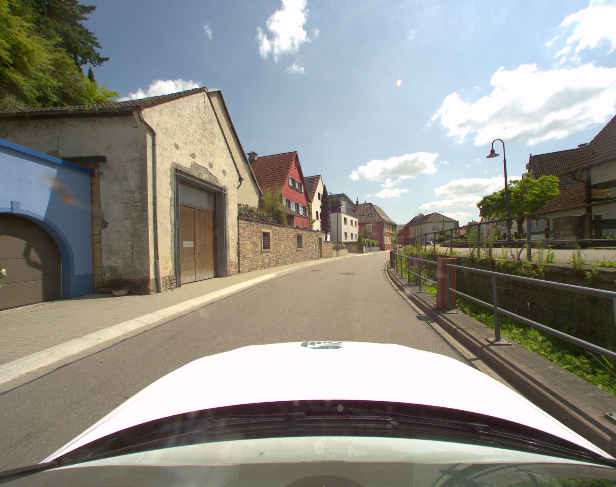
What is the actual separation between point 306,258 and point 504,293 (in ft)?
59.6

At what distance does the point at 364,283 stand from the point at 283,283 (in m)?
3.35

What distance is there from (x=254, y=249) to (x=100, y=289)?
7714mm

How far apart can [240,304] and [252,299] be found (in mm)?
644

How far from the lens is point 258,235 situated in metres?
15.5

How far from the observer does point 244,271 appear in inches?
546

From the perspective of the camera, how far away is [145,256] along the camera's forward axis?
26.1ft

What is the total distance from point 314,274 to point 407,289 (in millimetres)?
6388

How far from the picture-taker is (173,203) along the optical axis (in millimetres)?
9070

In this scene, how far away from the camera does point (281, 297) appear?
25.4ft

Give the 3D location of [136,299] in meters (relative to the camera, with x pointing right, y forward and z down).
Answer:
(-4.77, 7.32, 1.56)

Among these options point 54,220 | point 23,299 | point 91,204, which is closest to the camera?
point 23,299

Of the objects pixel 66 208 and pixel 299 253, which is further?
pixel 299 253

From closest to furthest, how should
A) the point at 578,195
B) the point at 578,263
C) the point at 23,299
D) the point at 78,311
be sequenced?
the point at 578,263 → the point at 78,311 → the point at 23,299 → the point at 578,195

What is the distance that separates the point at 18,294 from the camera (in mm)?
6463

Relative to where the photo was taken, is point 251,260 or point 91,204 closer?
point 91,204

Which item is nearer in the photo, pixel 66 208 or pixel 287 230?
pixel 66 208

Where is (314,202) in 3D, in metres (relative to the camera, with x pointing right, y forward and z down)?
(0.92, 33.52, -5.33)

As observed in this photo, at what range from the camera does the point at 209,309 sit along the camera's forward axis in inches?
252

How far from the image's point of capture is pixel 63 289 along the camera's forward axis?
745 cm

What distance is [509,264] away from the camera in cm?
525

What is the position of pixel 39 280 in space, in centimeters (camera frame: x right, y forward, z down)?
(-695, 691, 95)

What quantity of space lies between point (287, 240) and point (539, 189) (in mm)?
22880
